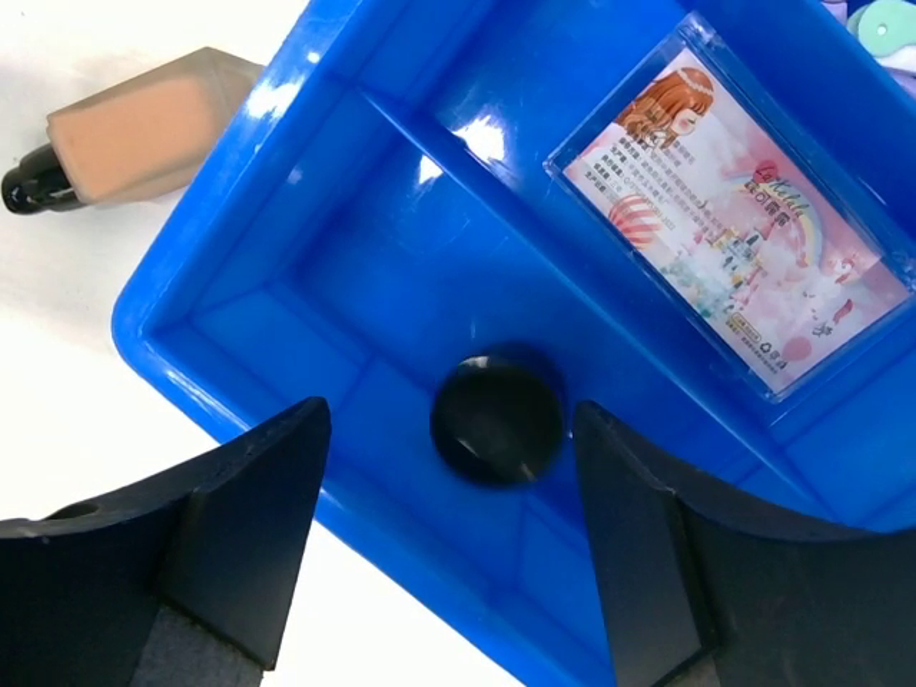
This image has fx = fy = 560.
Along where the gripper points, the separation between its tips and the blue tray located at (374, 229) is 8.2 centimeters.
The side of the gripper that the blue tray located at (374, 229) is on is the left.
To be in line with the pink packet located at (689, 178), the fingertips should slide 7.4 centimeters right.
